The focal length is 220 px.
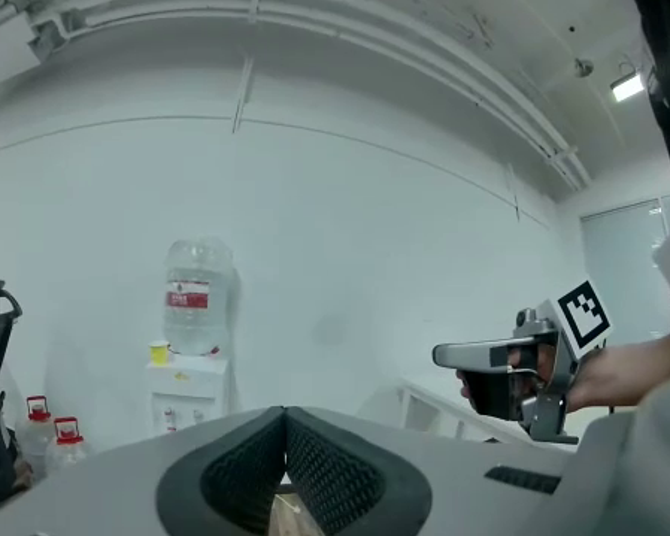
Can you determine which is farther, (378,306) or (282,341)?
(378,306)

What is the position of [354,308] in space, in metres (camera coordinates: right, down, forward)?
(0.107, 0.213, 1.204)

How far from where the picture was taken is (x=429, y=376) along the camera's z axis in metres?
1.180

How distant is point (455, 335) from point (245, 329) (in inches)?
52.97

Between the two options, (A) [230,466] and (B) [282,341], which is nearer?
(A) [230,466]

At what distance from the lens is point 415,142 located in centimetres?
159.7

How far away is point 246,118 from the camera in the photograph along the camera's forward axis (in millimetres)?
1162

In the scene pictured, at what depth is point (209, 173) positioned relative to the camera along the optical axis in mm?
1035

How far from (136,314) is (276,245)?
789 mm

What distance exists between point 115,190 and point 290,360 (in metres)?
1.321

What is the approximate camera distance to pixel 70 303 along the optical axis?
25.56 inches

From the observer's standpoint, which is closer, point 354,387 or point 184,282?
point 184,282

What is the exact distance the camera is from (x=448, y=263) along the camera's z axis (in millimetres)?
1511

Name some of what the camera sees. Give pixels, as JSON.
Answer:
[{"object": "water dispenser", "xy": [185, 391]}]

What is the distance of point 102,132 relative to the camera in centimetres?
82.2

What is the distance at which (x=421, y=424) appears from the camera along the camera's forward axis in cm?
109.3

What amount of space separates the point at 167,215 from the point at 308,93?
120.2 centimetres

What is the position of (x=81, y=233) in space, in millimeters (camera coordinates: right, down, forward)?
(-1300, -243, 725)
